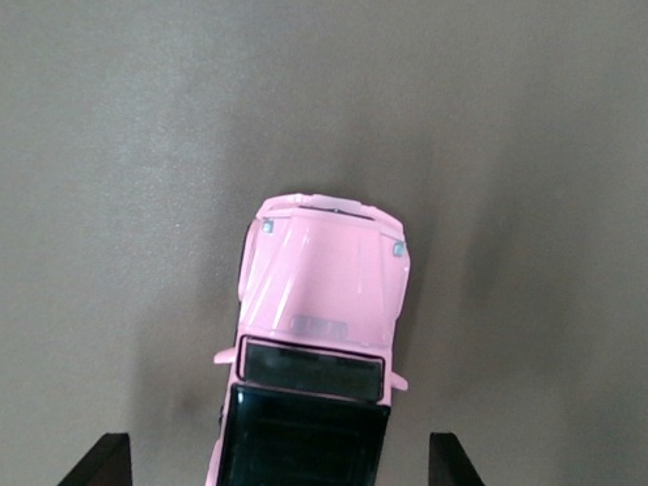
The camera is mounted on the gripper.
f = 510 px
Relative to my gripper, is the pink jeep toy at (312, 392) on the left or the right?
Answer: Right for the pink jeep toy at (312, 392).
